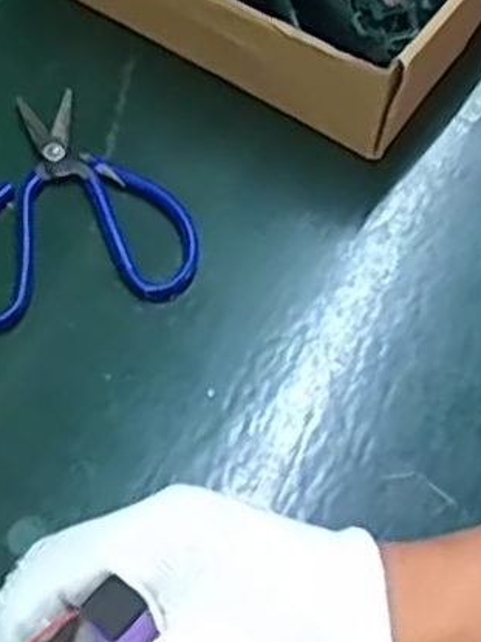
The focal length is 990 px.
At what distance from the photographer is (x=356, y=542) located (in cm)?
33.2

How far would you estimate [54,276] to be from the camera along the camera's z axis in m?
0.44

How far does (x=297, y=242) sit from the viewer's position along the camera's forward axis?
0.46m

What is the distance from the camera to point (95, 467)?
0.41 m

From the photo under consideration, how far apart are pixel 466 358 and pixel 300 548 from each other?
0.469 ft

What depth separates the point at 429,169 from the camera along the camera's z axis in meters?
0.47

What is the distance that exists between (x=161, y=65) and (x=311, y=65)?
0.10 metres

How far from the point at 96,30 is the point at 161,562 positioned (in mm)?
298

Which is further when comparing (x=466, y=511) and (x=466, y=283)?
(x=466, y=283)

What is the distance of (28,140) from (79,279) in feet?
0.26

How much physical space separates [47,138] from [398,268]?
0.576 feet

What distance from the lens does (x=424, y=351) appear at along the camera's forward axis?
0.43m

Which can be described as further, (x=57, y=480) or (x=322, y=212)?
(x=322, y=212)

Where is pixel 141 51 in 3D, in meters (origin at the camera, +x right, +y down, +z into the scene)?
(-0.050, -0.136, 0.494)

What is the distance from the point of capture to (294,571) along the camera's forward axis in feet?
1.04

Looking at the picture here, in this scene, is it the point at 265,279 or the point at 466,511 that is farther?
the point at 265,279

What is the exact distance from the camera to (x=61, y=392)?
0.42 meters

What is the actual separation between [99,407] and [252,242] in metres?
0.10

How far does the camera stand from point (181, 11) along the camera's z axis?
1.470ft

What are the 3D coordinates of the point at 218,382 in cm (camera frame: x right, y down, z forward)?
(-0.9, 2.6, 42.3)

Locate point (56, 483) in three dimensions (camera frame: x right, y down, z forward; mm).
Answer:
(-75, 66, 403)
